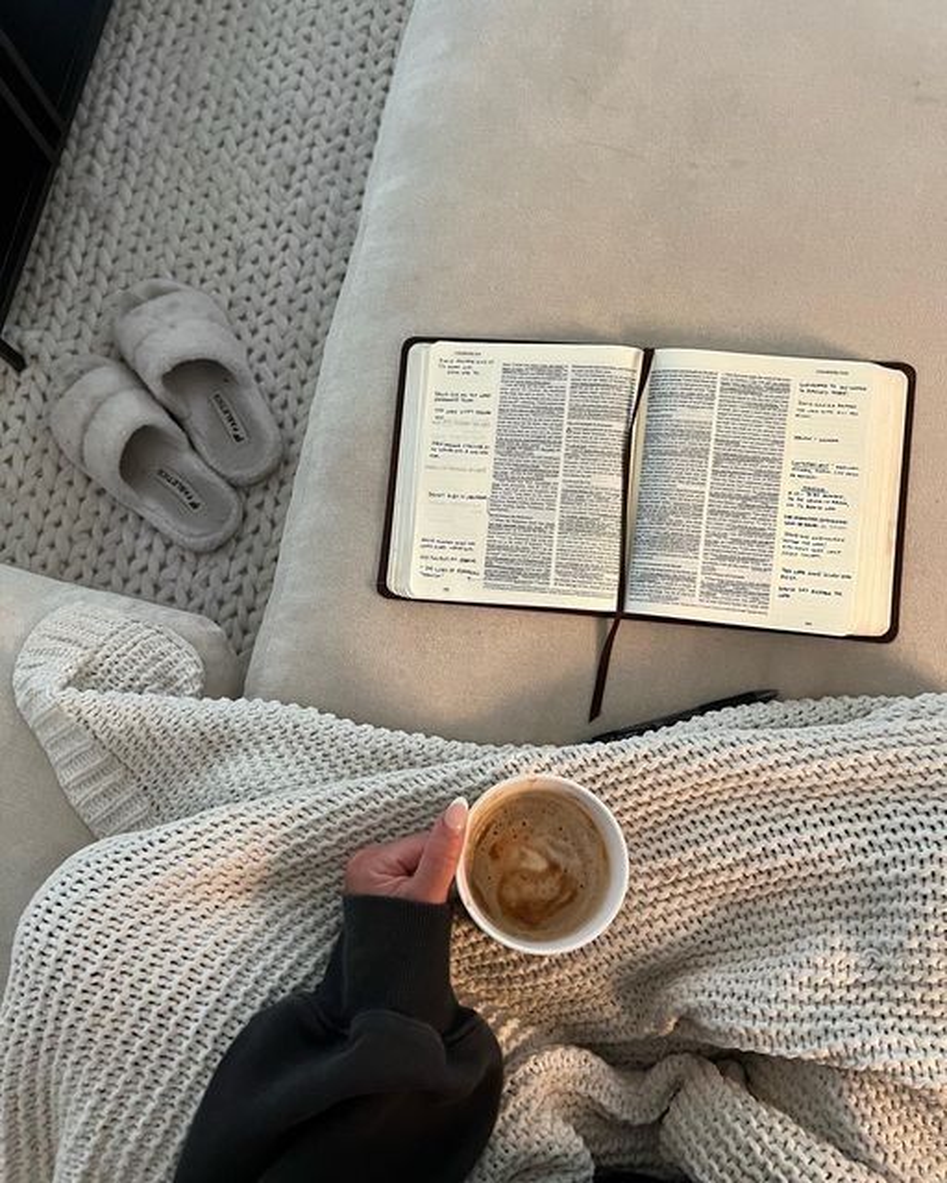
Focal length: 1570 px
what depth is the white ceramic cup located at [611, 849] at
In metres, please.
roughly 0.925 metres
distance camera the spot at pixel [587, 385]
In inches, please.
roughly 39.9 inches
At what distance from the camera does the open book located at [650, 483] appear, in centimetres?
roughly 101.2 centimetres
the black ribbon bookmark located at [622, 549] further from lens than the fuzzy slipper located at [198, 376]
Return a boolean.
false
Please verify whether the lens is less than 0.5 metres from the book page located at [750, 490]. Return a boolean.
false
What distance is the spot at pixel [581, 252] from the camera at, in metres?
roughly 1.031 metres
